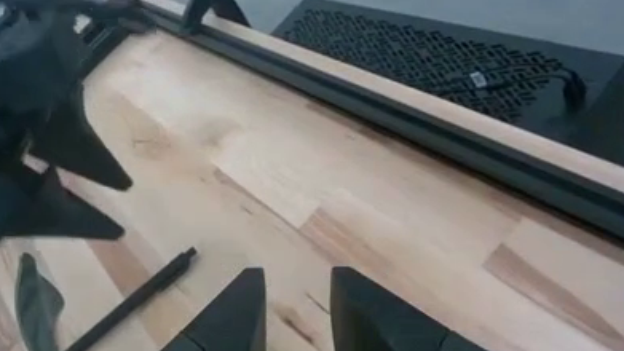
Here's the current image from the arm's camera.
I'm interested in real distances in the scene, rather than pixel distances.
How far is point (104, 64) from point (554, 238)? Approximately 0.570 m.
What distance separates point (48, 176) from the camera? Approximately 0.281 m.
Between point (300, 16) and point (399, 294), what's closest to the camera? Point (399, 294).
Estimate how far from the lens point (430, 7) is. Approximately 1.839 m.
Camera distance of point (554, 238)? Approximately 0.305 m.
